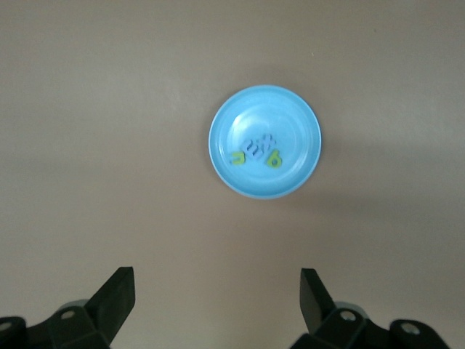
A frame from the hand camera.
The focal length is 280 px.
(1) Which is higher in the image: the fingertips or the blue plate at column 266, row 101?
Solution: the blue plate at column 266, row 101
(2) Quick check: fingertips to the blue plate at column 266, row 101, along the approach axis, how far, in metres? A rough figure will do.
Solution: about 0.35 m
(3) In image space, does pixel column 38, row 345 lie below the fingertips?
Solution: yes
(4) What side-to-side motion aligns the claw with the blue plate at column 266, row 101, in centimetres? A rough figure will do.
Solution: right by 7 cm
